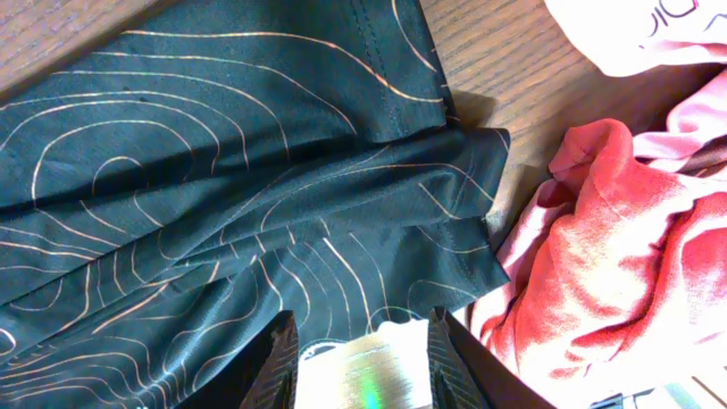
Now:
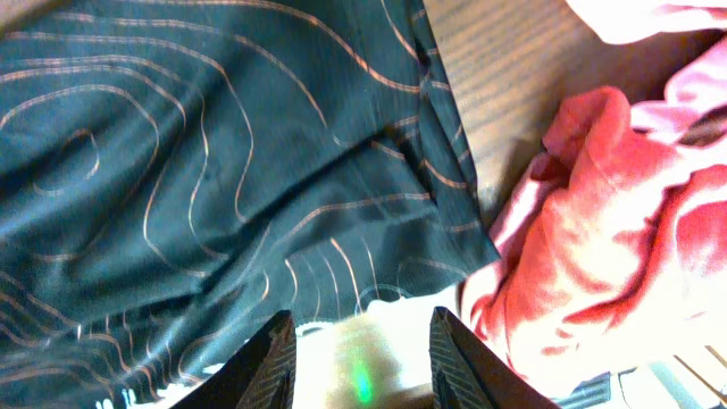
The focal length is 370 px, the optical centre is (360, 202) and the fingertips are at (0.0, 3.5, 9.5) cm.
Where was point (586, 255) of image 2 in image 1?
[593, 279]
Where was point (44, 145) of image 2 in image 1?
[83, 171]
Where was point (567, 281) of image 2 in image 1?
[575, 304]
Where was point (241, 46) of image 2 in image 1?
[263, 73]
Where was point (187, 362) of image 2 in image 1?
[202, 379]
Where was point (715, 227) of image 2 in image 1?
[720, 253]
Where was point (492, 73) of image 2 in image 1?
[499, 104]
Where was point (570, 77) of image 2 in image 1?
[575, 107]
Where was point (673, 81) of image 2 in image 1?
[674, 111]
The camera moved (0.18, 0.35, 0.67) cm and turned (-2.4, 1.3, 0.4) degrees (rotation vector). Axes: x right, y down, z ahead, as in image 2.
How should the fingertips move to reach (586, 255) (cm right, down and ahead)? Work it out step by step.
In image 1: (593, 279)
Lens distortion: small
Without the rotation = (593, 279) rotated by (2.4, -1.3, -0.4) degrees = (580, 260)
Parallax in x = 580 - 586 = -6 px, too small to triangulate
Depth by eye ≈ 15.1 cm
Right of the camera = (x - centre x) · depth / focal length = (586 - 360) · 15.1 / 370 = 9.2 cm
Down from the camera = (y - centre y) · depth / focal length = (255 - 202) · 15.1 / 370 = 2.2 cm
From the fingertips = (right, down, depth) - fingertips = (9.2, 2.2, 15.1) - (0.0, 3.5, 9.5) = (9.2, -1.3, 5.6) cm
If I closed now, would that point be between the fingertips? no
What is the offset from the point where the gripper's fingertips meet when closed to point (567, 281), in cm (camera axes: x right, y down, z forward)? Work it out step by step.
In image 1: (575, 304)
Lens distortion: small
Without the rotation = (575, 304) rotated by (2.4, -1.3, -0.4) degrees = (562, 285)
Parallax in x = 562 - 567 = -5 px, too small to triangulate
Depth by eye ≈ 16.1 cm
Right of the camera = (x - centre x) · depth / focal length = (567 - 360) · 16.1 / 370 = 9.0 cm
Down from the camera = (y - centre y) · depth / focal length = (281 - 202) · 16.1 / 370 = 3.4 cm
From the fingertips = (right, down, depth) - fingertips = (9.0, 3.4, 16.1) - (0.0, 3.5, 9.5) = (9.0, -0.1, 6.6) cm
If I closed now, would that point be between the fingertips? no
